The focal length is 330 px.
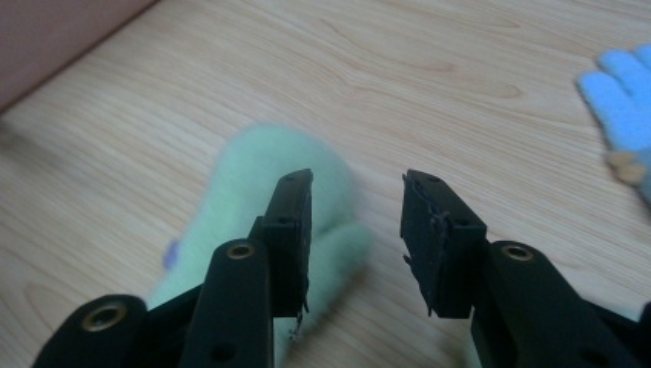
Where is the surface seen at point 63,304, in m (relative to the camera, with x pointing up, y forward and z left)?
(-0.052, 0.143, 0.113)

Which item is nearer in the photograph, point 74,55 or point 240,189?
point 240,189

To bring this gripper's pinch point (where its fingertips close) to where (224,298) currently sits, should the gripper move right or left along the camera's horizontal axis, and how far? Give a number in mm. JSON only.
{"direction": "left", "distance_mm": 27}

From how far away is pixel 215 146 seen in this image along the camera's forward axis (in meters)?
0.183

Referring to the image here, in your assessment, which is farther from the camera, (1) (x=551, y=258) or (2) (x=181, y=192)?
(2) (x=181, y=192)

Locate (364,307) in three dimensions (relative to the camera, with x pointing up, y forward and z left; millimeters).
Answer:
(-52, 140, -17)

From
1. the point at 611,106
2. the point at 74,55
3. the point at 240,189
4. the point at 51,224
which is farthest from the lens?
the point at 74,55

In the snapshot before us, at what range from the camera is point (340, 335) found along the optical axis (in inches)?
5.32

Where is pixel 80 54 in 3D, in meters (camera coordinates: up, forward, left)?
(0.086, 0.220, 0.163)

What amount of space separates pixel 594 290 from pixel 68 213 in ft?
0.806

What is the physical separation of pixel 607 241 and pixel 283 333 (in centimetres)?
15.1

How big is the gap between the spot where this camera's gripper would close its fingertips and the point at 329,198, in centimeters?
2.3

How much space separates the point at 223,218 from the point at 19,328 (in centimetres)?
9.8

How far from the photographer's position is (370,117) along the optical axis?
0.191 m

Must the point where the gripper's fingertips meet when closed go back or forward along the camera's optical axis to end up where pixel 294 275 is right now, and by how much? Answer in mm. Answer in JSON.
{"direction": "back", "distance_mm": 31}

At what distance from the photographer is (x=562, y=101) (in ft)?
0.637

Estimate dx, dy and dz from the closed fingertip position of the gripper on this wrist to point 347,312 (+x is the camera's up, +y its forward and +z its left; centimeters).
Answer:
(-4.7, 2.7, -0.1)

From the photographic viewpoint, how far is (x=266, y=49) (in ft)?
0.727

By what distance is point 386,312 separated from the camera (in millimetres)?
139

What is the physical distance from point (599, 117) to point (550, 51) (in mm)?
60

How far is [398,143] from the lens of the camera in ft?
0.597

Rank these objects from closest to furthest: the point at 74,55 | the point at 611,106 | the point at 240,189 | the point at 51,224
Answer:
the point at 240,189 < the point at 51,224 < the point at 611,106 < the point at 74,55

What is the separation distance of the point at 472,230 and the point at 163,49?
23.4 cm

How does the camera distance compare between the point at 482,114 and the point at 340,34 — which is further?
the point at 340,34

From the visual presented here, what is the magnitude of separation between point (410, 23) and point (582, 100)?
0.118m

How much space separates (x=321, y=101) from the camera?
0.198 m

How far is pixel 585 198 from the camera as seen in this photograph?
6.42 inches
